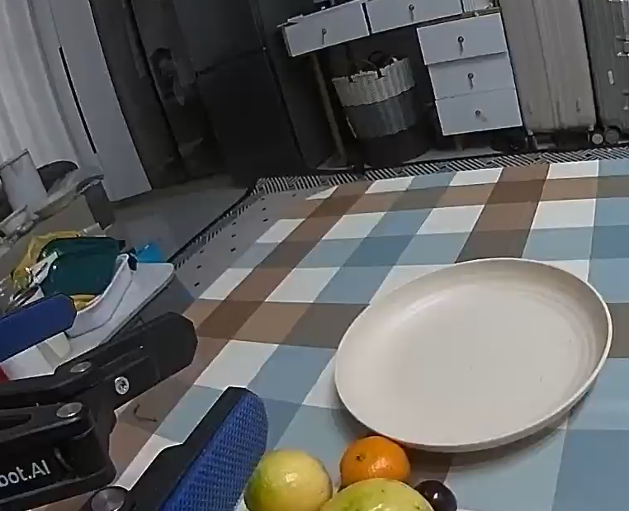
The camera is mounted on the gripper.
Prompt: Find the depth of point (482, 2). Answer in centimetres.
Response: Seen from the camera, point (482, 2) lies at a depth of 169.4 centimetres.

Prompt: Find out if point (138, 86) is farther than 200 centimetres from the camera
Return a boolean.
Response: True

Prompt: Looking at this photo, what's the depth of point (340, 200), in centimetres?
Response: Relative to the camera, point (340, 200) sits at a depth of 73.2 centimetres.

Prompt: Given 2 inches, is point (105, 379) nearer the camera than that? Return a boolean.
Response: False

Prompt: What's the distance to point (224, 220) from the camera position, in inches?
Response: The distance between the lens and point (224, 220) is 92.9 inches.

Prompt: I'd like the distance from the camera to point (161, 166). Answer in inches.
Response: In camera coordinates, point (161, 166) has a depth of 127.5 inches.

